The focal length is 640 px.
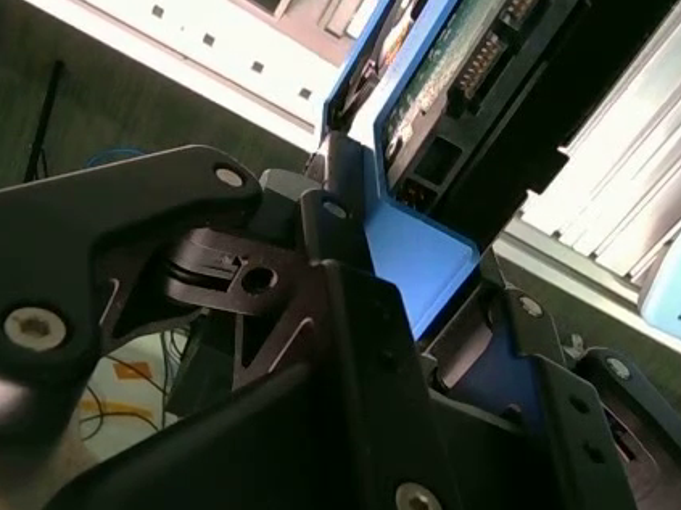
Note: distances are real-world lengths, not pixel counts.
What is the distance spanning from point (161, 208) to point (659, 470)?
9.0cm

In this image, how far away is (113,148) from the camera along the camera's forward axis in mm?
1387

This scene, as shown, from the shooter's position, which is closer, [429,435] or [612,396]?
[429,435]

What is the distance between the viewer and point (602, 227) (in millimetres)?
525

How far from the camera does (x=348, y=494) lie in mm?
67

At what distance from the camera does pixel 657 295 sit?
50.8 cm

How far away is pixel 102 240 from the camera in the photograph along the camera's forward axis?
0.084 metres

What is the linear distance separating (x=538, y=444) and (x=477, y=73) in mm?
70

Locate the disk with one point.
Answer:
[514,16]

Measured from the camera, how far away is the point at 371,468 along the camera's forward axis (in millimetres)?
69

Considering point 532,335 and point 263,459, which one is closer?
point 263,459

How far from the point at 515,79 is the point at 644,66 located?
1.310ft

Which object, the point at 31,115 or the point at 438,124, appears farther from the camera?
the point at 31,115

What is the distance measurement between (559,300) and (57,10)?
1.331 metres

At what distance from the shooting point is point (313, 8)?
436 millimetres

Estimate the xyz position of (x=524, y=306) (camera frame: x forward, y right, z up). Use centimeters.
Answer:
(12.6, 3.6, -1.0)

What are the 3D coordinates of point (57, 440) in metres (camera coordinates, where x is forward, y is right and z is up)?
(0.071, -0.032, -0.021)

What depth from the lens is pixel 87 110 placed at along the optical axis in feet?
4.408
